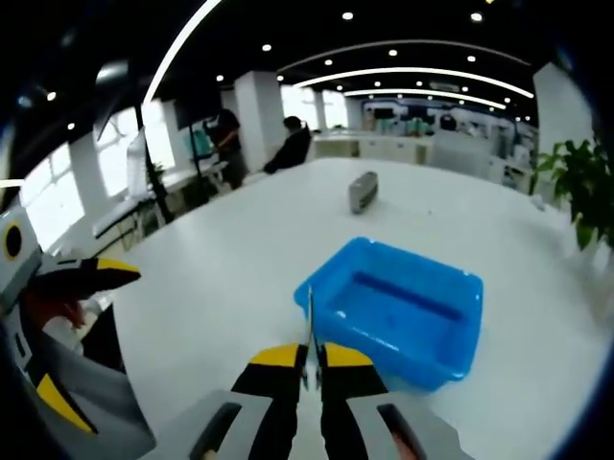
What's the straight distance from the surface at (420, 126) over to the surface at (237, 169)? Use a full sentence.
The vector from the surface at (420, 126) to the surface at (237, 169) has a length of 4.07m.

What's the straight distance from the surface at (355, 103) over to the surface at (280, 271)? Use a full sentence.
The vector from the surface at (355, 103) to the surface at (280, 271) has a length of 6.24m.

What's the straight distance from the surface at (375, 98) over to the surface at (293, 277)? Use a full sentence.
The vector from the surface at (375, 98) to the surface at (293, 277) has a length of 6.03m.

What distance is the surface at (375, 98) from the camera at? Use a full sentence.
The photo places the surface at (375, 98) at a depth of 4.35m.

